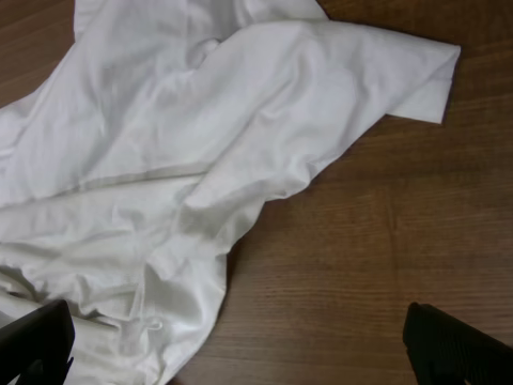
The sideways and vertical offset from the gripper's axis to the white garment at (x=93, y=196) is 128mm left and 52mm down.
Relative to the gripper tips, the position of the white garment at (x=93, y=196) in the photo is higher.
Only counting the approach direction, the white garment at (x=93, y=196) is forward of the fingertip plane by 188mm.
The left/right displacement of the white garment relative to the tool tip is 128mm left.
